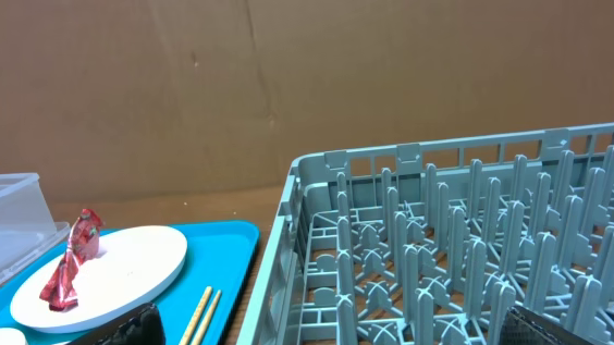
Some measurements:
What is the Euclidean distance from the gripper fingertips to the teal tray located at (222, 241), in inches?
=> 16.6 inches.
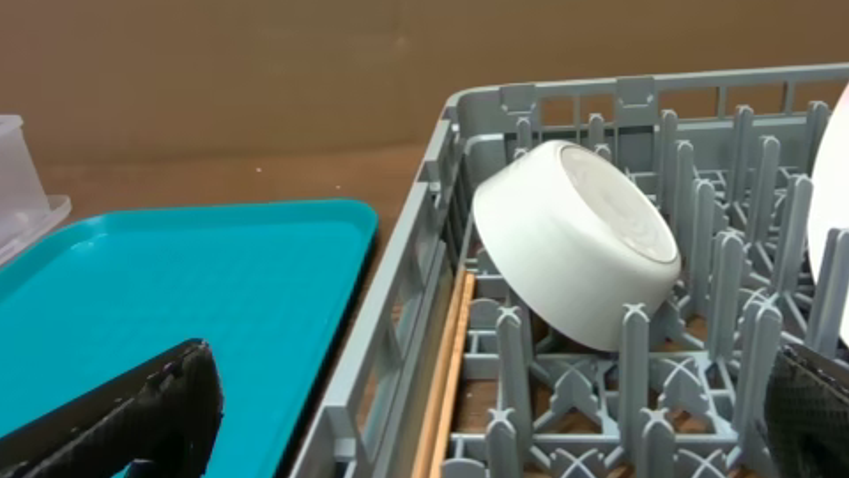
What is the Euclidean distance from the gripper fingertips to the grey dish rack located at (720, 165), in inches?
=> 16.4 inches.
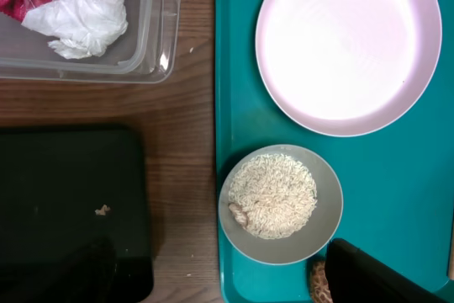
What is the Euclidean distance from the gripper fingertips to the pale pink plate located at (349, 50), in inches?
=> 10.7 inches.
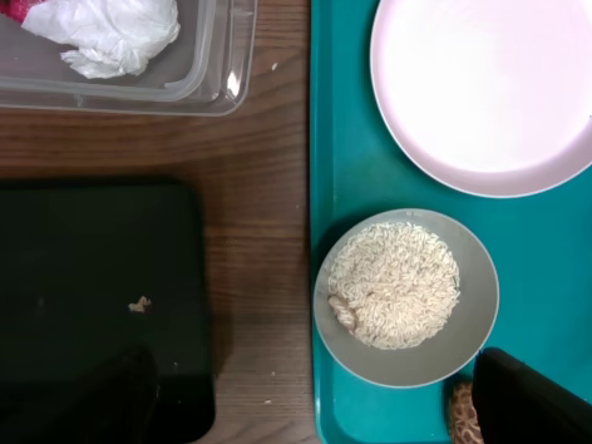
What is the Euclidean distance from the gripper fingertips to the teal tray located at (568, 237), in inches?
=> 11.3 inches.
